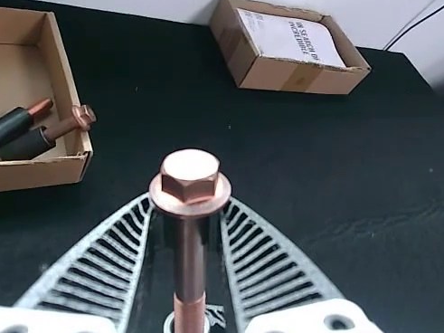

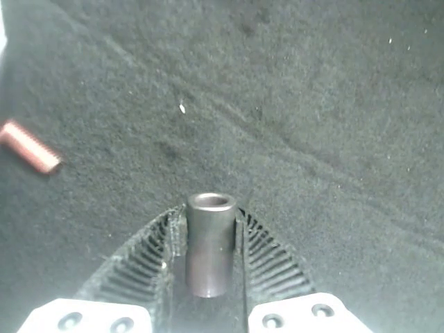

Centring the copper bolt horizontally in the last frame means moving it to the right.
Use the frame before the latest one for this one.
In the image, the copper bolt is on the left.
